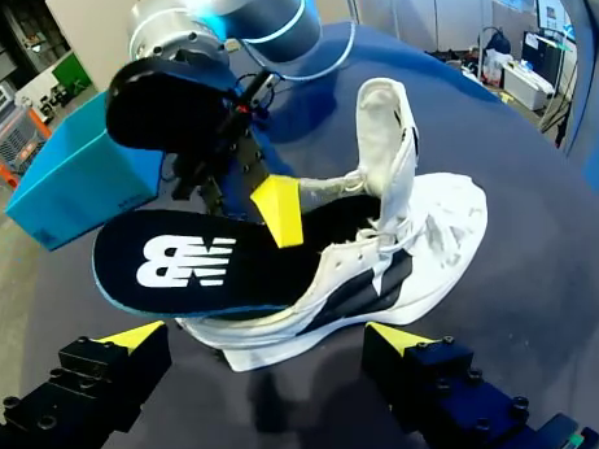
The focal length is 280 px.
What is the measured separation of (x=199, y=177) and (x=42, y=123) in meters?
3.292

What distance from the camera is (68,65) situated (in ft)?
13.032

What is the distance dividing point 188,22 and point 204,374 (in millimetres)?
342

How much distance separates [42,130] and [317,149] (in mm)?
3237

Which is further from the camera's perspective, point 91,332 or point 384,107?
point 91,332

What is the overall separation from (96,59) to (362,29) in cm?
237.8

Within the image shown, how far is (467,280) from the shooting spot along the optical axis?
22.5 cm

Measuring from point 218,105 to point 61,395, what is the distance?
184 millimetres

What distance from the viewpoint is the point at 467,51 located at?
1.920 metres

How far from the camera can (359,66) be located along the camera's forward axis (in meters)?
0.521

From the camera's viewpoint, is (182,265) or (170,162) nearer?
(182,265)

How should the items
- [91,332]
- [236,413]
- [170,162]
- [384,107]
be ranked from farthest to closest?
[170,162] → [91,332] → [236,413] → [384,107]

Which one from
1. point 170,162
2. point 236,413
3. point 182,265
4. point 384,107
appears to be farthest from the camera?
point 170,162

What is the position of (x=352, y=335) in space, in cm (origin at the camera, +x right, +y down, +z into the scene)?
(4.8, 9.6, 22.3)

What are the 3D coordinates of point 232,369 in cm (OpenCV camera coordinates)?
(-5.8, 13.3, 22.1)

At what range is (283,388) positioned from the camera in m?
0.205

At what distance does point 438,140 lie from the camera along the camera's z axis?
1.119 ft

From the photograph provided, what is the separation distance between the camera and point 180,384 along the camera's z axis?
21.7 centimetres

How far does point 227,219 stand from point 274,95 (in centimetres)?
44.2

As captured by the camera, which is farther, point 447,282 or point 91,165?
point 91,165

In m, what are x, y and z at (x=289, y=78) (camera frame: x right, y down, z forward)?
(-0.013, -0.304, 0.516)

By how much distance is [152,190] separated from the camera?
38.4 cm

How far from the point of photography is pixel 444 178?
0.731 feet
